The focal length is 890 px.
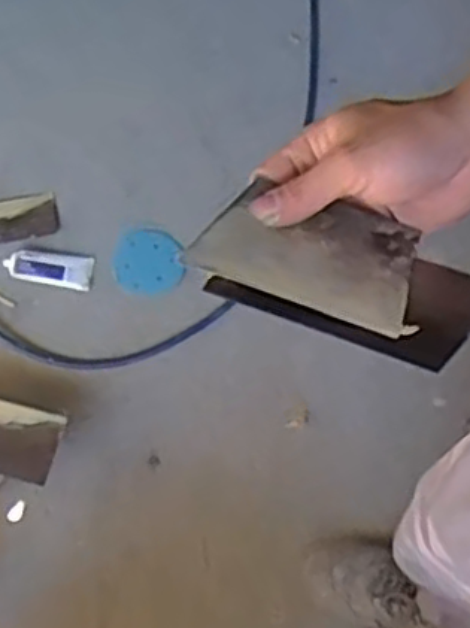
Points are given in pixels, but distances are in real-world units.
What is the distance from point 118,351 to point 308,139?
38.24 inches

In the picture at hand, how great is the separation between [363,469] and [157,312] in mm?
393

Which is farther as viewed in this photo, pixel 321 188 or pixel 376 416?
pixel 376 416

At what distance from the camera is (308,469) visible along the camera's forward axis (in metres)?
1.366

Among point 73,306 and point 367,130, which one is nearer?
point 367,130

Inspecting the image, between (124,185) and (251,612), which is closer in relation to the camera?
(251,612)

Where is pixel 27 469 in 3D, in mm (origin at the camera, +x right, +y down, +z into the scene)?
(-283, 209, 1246)

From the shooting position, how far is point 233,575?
52.39 inches

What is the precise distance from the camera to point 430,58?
173.3 cm

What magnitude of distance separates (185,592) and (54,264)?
537mm

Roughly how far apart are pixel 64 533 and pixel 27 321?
323 millimetres

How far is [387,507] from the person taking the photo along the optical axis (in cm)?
134.6

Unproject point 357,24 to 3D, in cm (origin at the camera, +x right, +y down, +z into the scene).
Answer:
(23.2, -54.6, 164.4)

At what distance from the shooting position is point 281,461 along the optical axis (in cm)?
137.2

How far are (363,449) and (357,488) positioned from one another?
0.056 metres

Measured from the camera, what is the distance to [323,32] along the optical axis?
1.620 m

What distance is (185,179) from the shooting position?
1581 millimetres

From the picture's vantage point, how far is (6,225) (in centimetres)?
148.1

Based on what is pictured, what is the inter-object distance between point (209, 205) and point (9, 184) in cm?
34.8

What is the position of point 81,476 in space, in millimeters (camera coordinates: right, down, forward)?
(-229, 239, 1363)

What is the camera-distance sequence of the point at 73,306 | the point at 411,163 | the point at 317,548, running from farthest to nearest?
1. the point at 73,306
2. the point at 317,548
3. the point at 411,163

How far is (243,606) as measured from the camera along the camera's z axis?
4.310 ft

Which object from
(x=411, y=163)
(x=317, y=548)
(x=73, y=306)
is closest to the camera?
(x=411, y=163)
